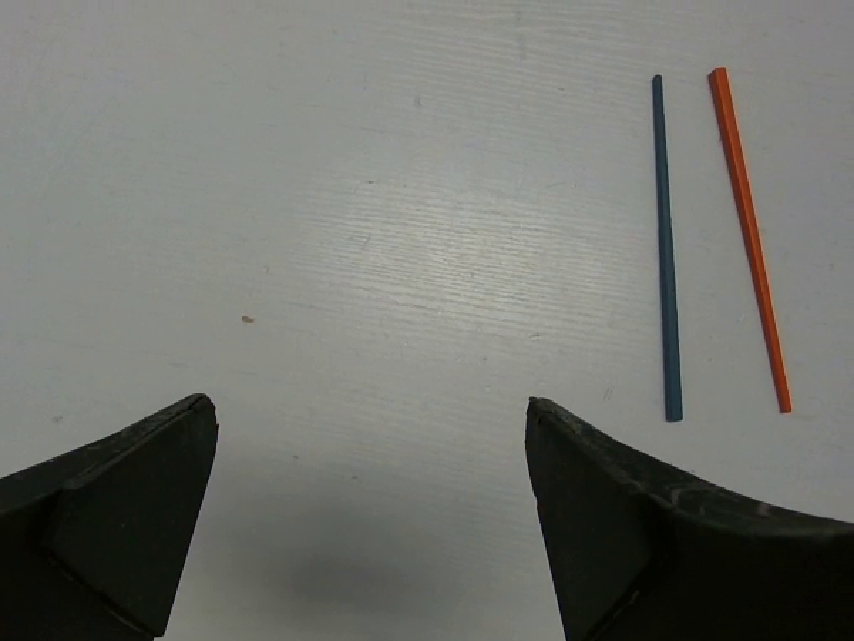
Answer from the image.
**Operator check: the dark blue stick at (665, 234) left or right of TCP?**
Right.

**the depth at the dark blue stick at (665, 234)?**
11.8 in.

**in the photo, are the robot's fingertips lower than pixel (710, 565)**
No.

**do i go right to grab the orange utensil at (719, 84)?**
Yes.

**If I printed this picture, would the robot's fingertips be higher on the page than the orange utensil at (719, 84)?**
No.

